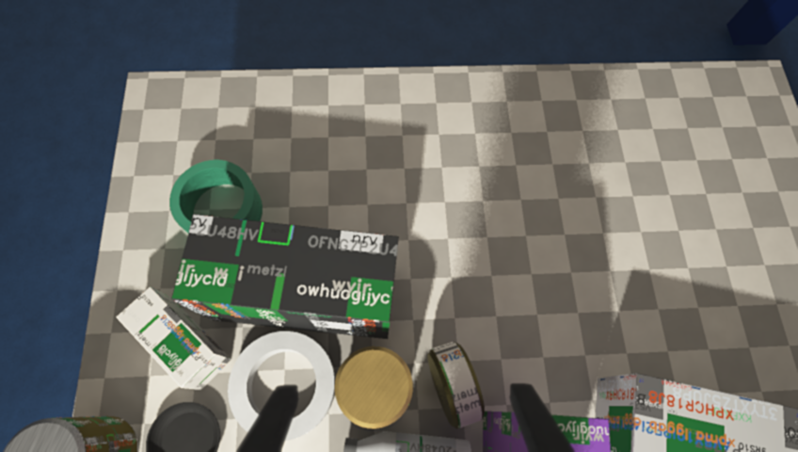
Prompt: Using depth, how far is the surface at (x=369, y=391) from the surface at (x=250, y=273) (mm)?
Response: 160

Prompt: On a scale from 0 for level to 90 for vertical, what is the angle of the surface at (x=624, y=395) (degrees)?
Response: 90

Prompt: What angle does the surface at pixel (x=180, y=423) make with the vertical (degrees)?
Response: 90

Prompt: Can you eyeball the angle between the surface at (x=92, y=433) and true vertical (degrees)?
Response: 0

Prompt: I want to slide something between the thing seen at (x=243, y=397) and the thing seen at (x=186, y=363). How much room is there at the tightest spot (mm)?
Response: 12

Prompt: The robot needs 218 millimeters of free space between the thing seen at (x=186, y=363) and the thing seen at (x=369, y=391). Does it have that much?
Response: no

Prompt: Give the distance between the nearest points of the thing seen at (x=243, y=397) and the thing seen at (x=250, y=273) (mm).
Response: 6

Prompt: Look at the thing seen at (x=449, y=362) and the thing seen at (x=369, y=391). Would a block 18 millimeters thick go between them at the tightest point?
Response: yes

